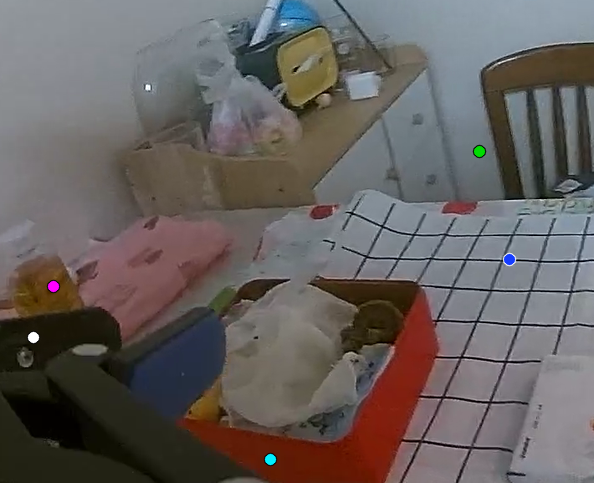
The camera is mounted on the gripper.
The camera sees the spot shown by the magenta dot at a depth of 555mm.
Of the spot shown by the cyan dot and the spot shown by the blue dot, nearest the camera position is the spot shown by the cyan dot.
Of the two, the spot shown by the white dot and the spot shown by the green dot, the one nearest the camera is the spot shown by the white dot.
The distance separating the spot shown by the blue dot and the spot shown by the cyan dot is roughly 325mm.
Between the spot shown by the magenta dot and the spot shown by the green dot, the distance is 1077mm.
